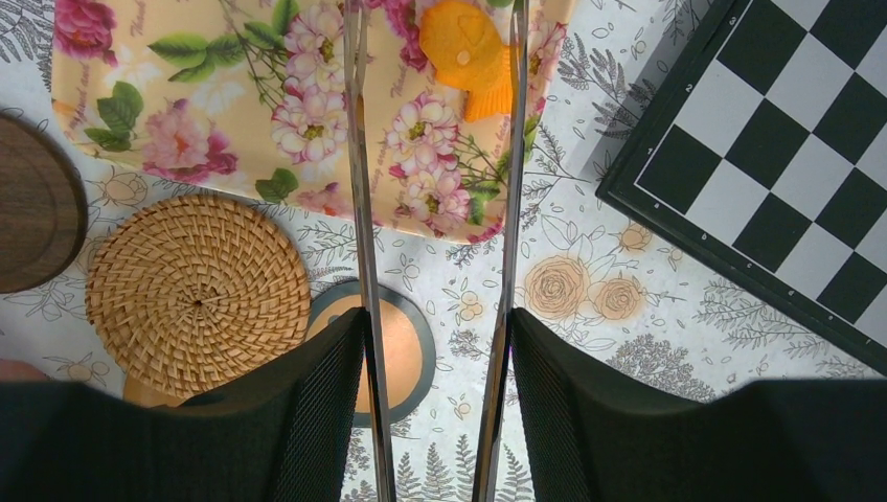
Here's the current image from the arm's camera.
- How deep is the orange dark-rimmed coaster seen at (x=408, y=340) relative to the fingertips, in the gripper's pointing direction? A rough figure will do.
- 2 inches
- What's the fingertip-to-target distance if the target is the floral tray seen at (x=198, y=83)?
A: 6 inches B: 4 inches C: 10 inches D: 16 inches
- A: 6 inches
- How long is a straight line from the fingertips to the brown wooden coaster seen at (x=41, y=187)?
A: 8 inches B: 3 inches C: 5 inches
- A: 8 inches
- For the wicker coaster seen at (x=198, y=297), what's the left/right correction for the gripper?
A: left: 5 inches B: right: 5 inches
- A: left: 5 inches
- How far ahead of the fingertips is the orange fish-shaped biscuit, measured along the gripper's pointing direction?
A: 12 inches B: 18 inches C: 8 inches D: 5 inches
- D: 5 inches
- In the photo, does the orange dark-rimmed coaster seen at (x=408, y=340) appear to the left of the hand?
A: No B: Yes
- B: Yes
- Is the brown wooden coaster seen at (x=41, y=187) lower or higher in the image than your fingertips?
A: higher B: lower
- A: higher
